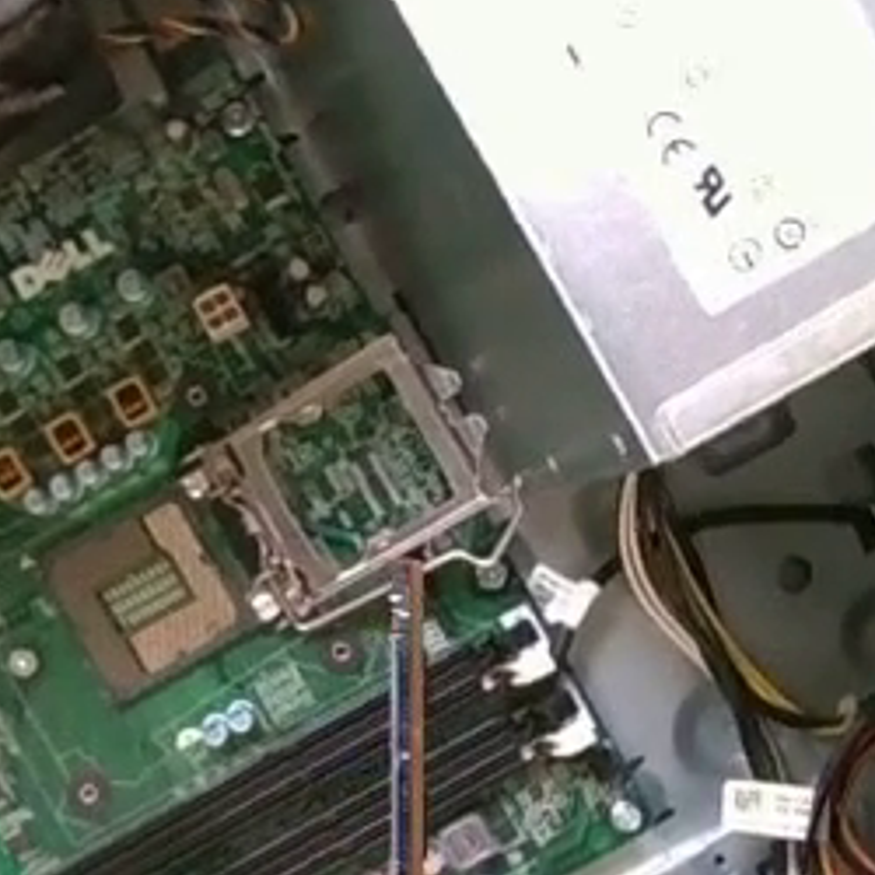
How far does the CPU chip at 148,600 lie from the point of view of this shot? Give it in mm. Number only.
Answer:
352
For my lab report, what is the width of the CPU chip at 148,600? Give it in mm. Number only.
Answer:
40
